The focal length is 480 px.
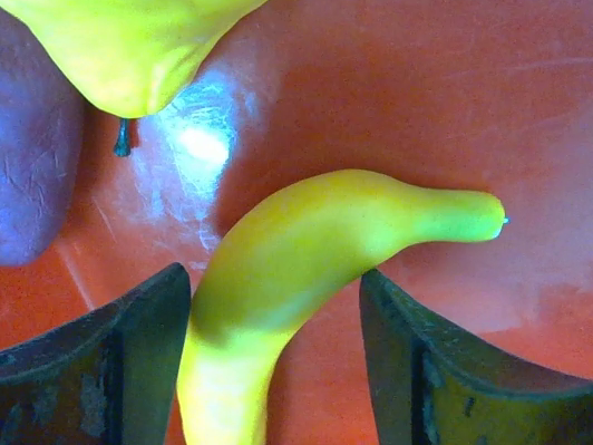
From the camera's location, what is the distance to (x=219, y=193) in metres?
0.160

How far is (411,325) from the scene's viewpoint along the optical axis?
9.5 centimetres

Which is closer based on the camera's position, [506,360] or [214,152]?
[506,360]

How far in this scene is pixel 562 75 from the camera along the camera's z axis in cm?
13.1

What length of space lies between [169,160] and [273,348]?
0.069 metres

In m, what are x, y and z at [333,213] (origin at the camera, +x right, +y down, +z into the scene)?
(0.010, -0.002, 0.129)

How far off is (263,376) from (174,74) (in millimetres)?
92

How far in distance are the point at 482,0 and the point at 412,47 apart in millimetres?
21

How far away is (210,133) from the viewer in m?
0.151

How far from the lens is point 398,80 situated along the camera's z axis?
0.137m

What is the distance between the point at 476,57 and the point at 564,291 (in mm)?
87

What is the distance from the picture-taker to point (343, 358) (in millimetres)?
189

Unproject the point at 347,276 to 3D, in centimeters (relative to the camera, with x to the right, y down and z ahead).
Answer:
(1.4, 1.5, 13.4)

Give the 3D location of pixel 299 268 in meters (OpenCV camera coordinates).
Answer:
(0.001, 0.012, 0.129)

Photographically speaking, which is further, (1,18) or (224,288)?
(224,288)

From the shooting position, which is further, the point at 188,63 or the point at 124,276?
the point at 124,276

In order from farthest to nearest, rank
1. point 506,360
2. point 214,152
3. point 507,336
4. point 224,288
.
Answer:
1. point 507,336
2. point 214,152
3. point 224,288
4. point 506,360

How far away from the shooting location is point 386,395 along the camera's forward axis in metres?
0.107

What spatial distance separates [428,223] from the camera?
0.452 ft

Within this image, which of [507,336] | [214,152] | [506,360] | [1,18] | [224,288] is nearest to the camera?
[506,360]

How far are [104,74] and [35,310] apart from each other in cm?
9.5

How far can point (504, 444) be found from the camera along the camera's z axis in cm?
5.3

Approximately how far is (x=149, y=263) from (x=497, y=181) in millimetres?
123
